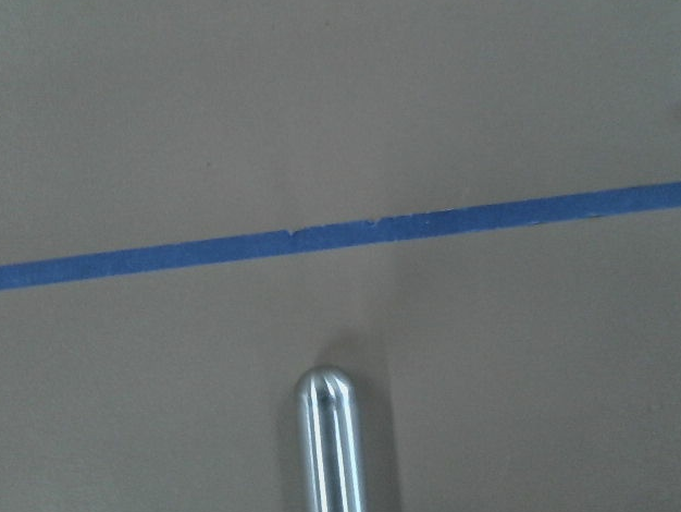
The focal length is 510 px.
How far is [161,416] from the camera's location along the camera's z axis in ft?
0.676

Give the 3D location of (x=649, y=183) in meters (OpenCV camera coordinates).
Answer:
(0.120, -0.028, 0.196)

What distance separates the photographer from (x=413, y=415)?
0.202m

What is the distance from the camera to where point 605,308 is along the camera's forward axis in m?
0.198

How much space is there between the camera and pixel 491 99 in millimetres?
196

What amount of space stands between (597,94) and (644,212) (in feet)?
0.162

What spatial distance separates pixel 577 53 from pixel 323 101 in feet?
0.325

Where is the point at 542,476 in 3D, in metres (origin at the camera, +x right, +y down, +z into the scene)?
(0.081, 0.088, 0.201)

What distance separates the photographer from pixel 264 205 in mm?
201

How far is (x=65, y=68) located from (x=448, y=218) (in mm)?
163

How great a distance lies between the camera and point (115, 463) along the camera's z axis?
8.16 inches

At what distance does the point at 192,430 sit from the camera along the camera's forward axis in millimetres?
206

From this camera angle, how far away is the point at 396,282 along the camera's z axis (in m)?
0.201

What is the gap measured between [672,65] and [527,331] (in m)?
0.116

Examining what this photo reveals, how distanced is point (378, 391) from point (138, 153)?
13.5 centimetres

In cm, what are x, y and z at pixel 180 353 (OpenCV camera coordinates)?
(-6.5, 3.9, 20.5)

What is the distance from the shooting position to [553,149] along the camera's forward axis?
0.197 m

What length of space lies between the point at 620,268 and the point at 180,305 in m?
0.175
